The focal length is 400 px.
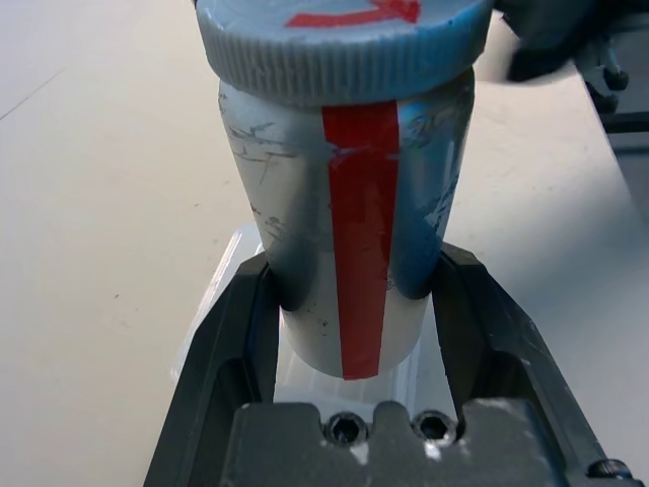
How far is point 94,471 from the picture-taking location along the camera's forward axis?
0.17 m

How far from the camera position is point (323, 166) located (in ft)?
0.24

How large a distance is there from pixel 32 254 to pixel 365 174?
270mm

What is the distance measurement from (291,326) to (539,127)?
29.2cm

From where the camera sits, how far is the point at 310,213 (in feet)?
0.27

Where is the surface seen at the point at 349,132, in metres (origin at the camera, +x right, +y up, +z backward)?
(0.004, 0.019, -0.068)

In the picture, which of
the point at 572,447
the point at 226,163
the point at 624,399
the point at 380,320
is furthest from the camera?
the point at 226,163

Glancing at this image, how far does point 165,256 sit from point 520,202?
235 mm

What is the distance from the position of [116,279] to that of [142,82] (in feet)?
0.82

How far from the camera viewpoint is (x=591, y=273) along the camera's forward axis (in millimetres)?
228

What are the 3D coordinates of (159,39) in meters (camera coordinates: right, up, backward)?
(-0.194, 0.242, -0.467)

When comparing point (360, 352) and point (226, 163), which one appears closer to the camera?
point (360, 352)

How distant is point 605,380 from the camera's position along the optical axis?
0.19 m

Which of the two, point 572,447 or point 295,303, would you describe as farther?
point 295,303

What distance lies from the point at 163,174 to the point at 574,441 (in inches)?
12.07

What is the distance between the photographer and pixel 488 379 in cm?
8.1

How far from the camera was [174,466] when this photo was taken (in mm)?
62

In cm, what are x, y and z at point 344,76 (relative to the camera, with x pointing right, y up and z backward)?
(0.3, 2.6, -6.1)

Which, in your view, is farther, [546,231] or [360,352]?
[546,231]

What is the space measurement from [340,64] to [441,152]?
0.089 ft

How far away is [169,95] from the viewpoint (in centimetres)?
38.1

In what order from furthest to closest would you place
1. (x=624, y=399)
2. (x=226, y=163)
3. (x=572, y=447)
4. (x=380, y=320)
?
(x=226, y=163) > (x=624, y=399) > (x=380, y=320) > (x=572, y=447)

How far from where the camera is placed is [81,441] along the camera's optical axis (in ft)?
0.60
